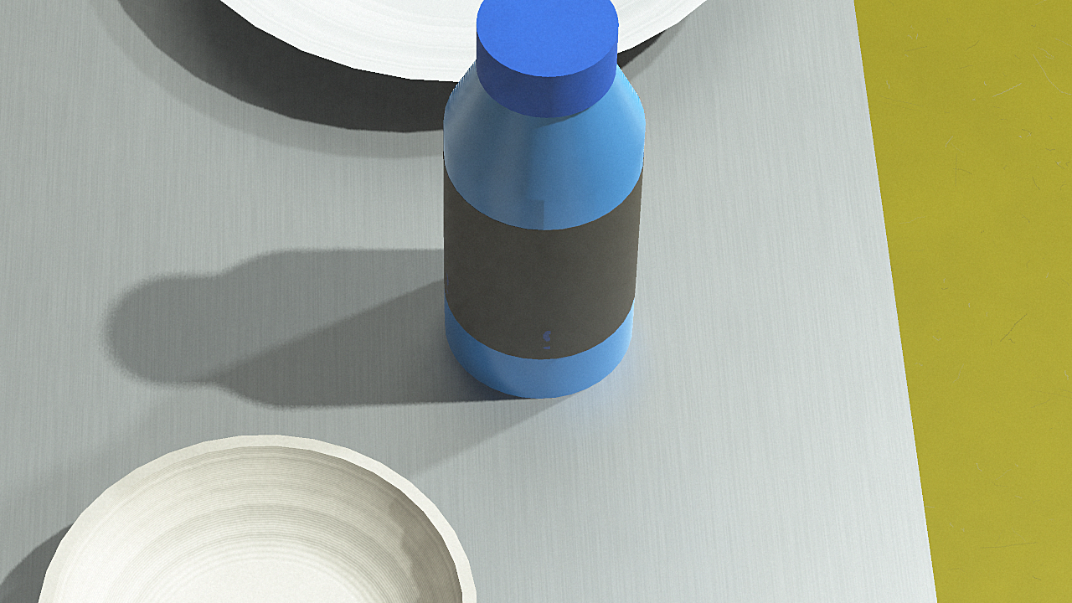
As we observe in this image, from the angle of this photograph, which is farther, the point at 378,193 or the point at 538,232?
the point at 378,193

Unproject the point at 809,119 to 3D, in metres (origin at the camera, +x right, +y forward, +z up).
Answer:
(0.067, 0.863, 0.045)

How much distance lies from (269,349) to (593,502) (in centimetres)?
8.6

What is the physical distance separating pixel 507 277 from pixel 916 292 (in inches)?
27.04

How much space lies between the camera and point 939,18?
1537mm

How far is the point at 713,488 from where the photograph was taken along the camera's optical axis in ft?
2.608

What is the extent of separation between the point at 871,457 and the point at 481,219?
10.9cm

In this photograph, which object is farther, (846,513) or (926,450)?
(926,450)

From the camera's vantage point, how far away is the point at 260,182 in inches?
33.37

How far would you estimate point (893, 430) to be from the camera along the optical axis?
31.72 inches

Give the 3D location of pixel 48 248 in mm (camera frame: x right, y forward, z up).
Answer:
(-115, 834, 13)

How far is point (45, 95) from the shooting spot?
86.4cm

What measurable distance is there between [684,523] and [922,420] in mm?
626

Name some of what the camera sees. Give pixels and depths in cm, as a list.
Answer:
- bottle (542, 199): 75.3 cm

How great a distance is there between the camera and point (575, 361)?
31.53 inches

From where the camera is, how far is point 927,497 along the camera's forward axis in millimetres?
1381

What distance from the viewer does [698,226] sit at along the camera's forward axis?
0.842m

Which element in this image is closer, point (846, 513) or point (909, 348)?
point (846, 513)
